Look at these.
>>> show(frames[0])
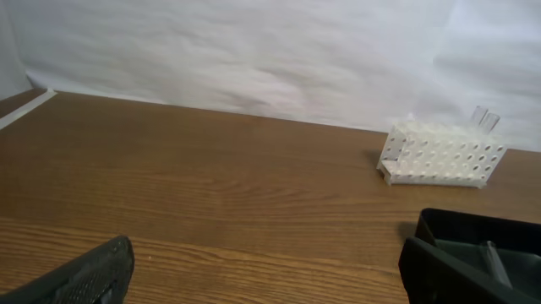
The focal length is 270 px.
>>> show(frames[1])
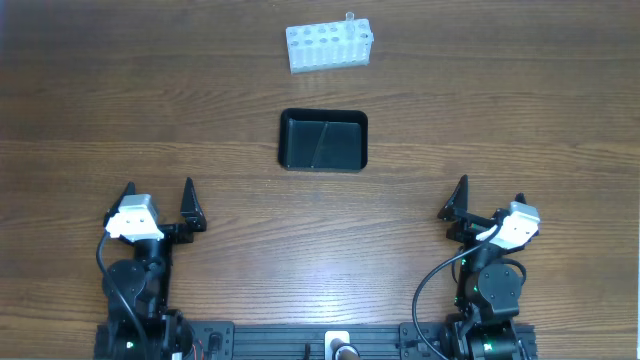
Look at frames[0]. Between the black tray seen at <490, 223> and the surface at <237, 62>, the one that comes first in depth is the black tray seen at <490, 223>.
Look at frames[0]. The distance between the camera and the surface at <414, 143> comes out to 429mm.
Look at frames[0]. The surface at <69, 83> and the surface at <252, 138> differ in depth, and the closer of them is the surface at <252, 138>.
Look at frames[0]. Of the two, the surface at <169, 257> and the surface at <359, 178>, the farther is the surface at <359, 178>.
